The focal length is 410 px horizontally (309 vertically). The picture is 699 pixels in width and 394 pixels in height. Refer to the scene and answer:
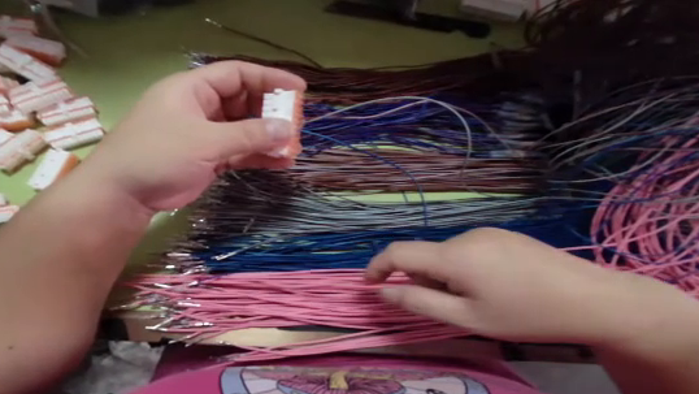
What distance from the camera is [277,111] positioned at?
23.8 centimetres

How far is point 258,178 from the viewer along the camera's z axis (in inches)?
12.60

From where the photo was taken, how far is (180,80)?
0.719 feet

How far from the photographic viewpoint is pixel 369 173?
1.138ft

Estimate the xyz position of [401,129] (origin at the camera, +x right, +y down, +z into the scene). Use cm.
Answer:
(4.0, -7.0, 37.3)

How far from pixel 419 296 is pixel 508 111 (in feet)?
0.77

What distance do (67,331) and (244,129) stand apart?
18.9 centimetres

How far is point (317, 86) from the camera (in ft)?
1.24

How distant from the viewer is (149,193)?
8.04 inches

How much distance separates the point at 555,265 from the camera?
20.2cm

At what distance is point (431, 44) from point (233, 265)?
0.32 meters

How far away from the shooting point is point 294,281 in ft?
0.93

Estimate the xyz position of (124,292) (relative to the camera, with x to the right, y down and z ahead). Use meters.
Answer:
(-0.161, 0.088, 0.260)

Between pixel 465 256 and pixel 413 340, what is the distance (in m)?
0.12

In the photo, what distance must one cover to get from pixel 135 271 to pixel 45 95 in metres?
0.20

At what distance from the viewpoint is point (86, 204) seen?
0.630ft

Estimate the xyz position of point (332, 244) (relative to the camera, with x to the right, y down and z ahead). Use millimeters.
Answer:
(-13, 49, 316)
